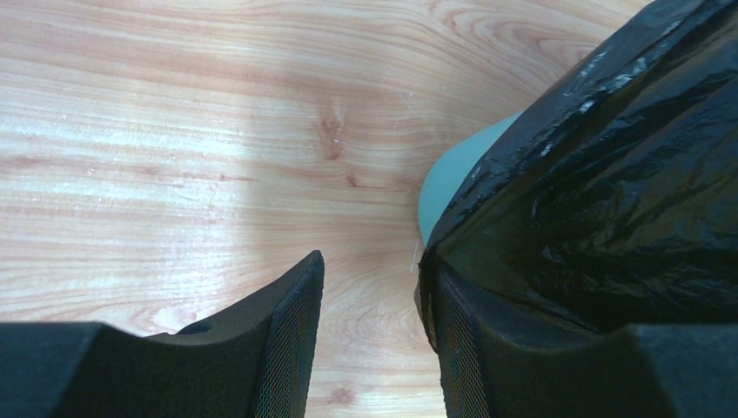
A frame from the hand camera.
how far away is the spot at (442, 131) from the camera in this shot
1) 12.4 cm
2) 52.6 cm
3) 25.6 cm
4) 6.0 cm
Answer: 3
Checking: how far is the spot at (77, 153) from my camera right now?
1) 19.3 cm
2) 40.0 cm
Answer: 1
how far away is the spot at (696, 57) from the camera in this shot
1) 15.7 cm
2) 25.4 cm
3) 9.7 cm
Answer: 3
depth of the spot at (171, 321)
1) 10.3 cm
2) 21.2 cm
Answer: 2
How far back from the lens is the spot at (197, 71)?
1) 10.5 cm
2) 20.8 cm
Answer: 2
Is the spot at (13, 286) out past 8 cm from the camera?
1) Yes
2) No
Answer: 1
Please compute the straight-line distance between the spot at (171, 321) and the spot at (435, 60).
1) 11.8 cm
2) 23.0 cm
3) 6.1 cm
Answer: 2
Say whether the spot at (435, 60) is located less than 10 cm from the camera that shot this.
1) Yes
2) No
Answer: 2
